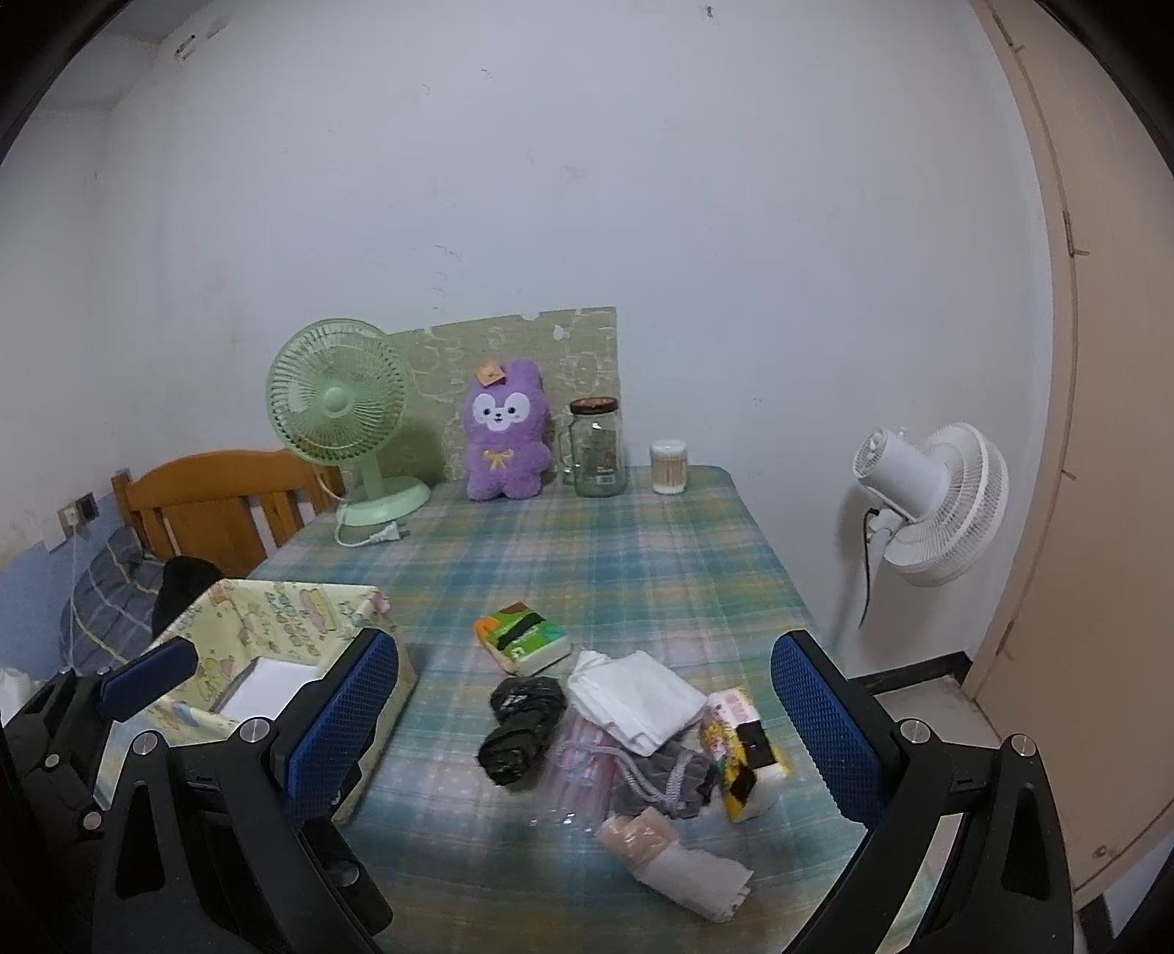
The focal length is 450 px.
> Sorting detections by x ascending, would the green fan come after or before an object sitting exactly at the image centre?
before
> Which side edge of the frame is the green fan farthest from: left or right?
right
